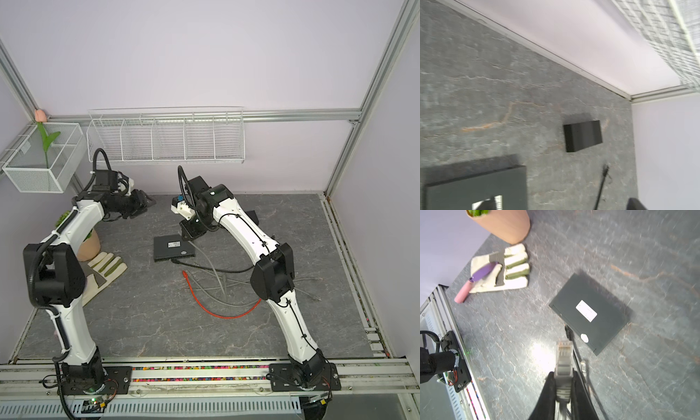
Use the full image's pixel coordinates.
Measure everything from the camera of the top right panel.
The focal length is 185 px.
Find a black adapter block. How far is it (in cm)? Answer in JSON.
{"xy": [583, 135], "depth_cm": 49.0}
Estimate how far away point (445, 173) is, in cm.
28.0
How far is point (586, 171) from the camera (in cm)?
52.4
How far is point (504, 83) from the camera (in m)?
0.376
